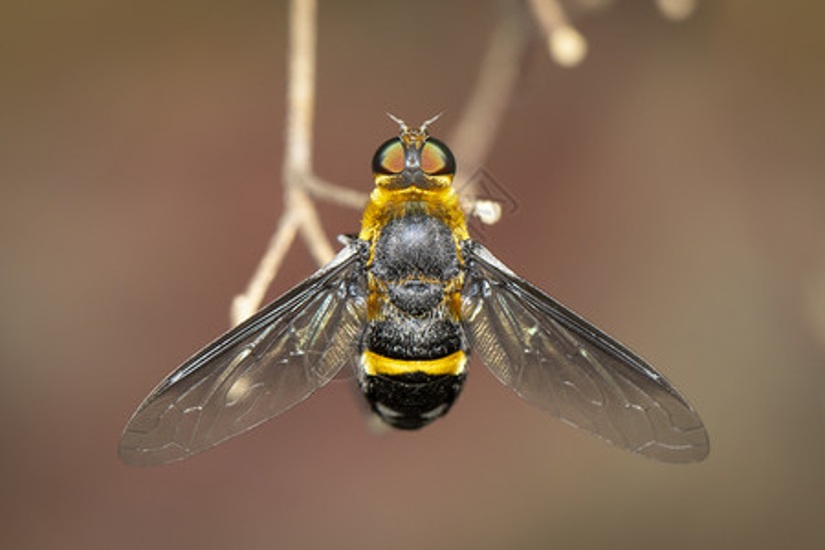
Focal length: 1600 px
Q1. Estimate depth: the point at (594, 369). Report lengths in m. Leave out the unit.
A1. 0.068

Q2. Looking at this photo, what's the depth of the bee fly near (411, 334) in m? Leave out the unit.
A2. 0.070

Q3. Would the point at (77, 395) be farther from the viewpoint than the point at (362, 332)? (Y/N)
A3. Y.

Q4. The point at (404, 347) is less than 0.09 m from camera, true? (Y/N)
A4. Y.

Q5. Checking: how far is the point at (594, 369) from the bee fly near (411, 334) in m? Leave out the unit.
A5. 0.008

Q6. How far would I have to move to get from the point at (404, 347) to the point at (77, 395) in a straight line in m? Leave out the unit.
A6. 0.030

